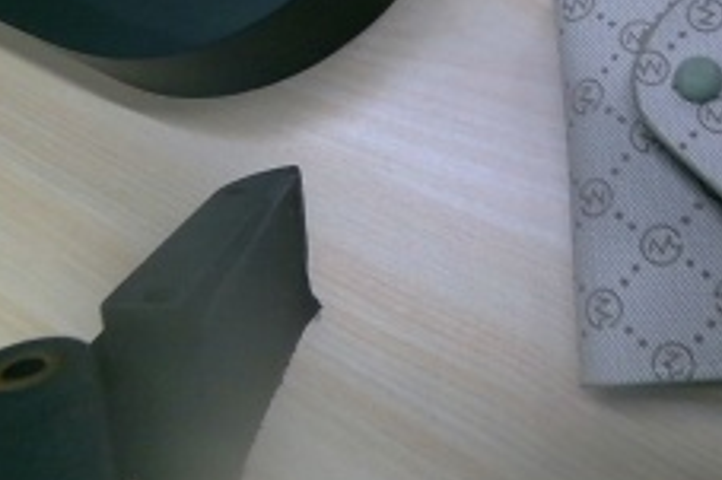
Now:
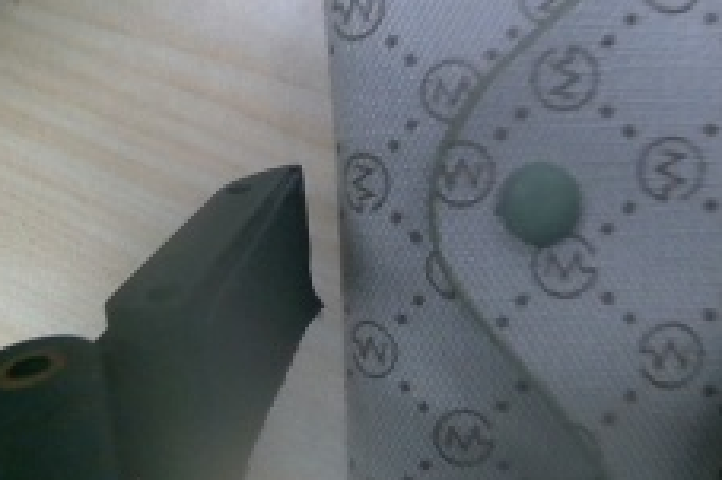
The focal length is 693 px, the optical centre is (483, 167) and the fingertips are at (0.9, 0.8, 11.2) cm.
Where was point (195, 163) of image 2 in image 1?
[466, 132]
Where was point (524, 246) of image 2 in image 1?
[691, 105]
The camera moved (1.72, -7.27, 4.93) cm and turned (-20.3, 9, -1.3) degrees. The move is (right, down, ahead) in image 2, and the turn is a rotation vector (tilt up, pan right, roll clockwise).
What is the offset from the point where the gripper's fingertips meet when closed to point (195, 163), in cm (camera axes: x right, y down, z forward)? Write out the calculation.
Same point in image 1: (466, 132)
Lens distortion: small
With the camera's turn undone = (466, 132) rotated by (20.3, -9, 1.3) degrees = (352, -135)
Shift in y = -135 - 163 = -298 px
Pixels from centre = -135 - 167 = -302 px
Depth = (focal length * move down - pixels from centre * move ahead) / shift = (693 * (-7.27) - (-302) * 4.93) / (-298) = (-5038.11 - (-1488.86)) / (-298) = -3549.25 / (-298) = 11.9 cm
Right of the camera = (x - centre x) * depth / focal length = (195 - 483) * 11.9 / 693 = -4.9 cm
Down from the camera = (y - centre y) * depth / focal length = (163 - 167) * 11.9 / 693 = -0.1 cm
From the fingertips = (right, down, depth) - fingertips = (-4.9, -0.1, 11.9) - (0.9, 0.8, 11.2) = (-5.8, -0.9, 0.7) cm
Between the fingers? no
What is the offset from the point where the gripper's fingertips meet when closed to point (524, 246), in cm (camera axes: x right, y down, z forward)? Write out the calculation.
Same point in image 1: (691, 105)
Lens distortion: small
With the camera's turn undone = (691, 105) rotated by (20.3, -9, 1.3) degrees = (595, -151)
Shift in y = -151 - 246 = -397 px
Pixels from centre = -151 - 167 = -318 px
Depth = (focal length * move down - pixels from centre * move ahead) / shift = (693 * (-7.27) - (-318) * 4.93) / (-397) = (-5038.11 - (-1567.74)) / (-397) = -3470.37 / (-397) = 8.7 cm
Right of the camera = (x - centre x) * depth / focal length = (524 - 483) * 8.7 / 693 = 0.5 cm
Down from the camera = (y - centre y) * depth / focal length = (246 - 167) * 8.7 / 693 = 1.0 cm
From the fingertips = (right, down, depth) - fingertips = (0.5, 1.0, 8.7) - (0.9, 0.8, 11.2) = (-0.4, 0.2, -2.5) cm
Between the fingers? yes
